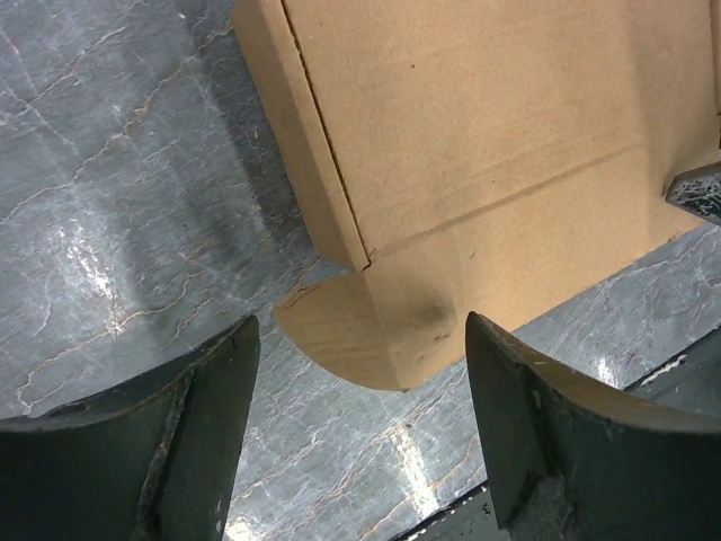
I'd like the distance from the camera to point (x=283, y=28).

11.7 centimeters

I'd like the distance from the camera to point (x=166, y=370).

9.9 centimeters

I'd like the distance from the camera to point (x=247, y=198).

17.0 centimeters

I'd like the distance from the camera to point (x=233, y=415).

12.1 centimeters

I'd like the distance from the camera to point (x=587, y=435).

6.9 centimeters

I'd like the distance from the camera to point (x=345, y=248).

13.5 centimeters

